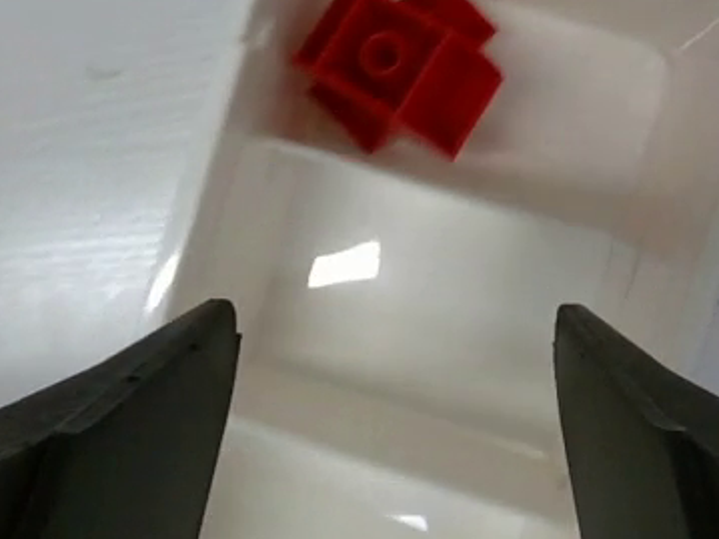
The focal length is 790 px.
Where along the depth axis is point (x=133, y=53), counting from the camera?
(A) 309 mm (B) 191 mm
(A)
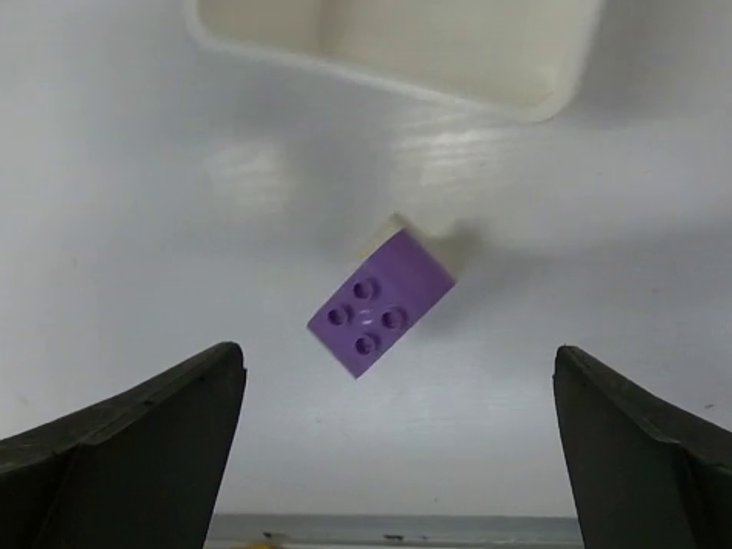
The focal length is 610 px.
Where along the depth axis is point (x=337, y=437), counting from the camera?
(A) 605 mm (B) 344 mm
(B)
